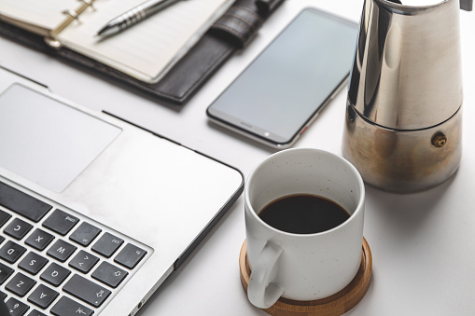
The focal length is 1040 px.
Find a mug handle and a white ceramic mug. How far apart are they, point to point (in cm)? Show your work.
Mug handle: pixel (262, 276), depth ≈ 66.6 cm
White ceramic mug: pixel (302, 251), depth ≈ 66.7 cm
Difference across the image ≈ 3.0 cm
Depth difference = 66.7 - 66.6 = 0.1 cm
Distance = sqrt(difference across the image^2 + depth difference^2) = sqrt(3.0^2 + 0.1^2) = 3.0 cm
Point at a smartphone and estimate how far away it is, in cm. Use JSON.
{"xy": [288, 79], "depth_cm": 87.3}
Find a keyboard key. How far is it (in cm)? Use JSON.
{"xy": [86, 291], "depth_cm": 72.4}
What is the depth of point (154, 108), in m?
0.880
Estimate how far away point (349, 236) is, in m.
0.673
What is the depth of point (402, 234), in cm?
76.8
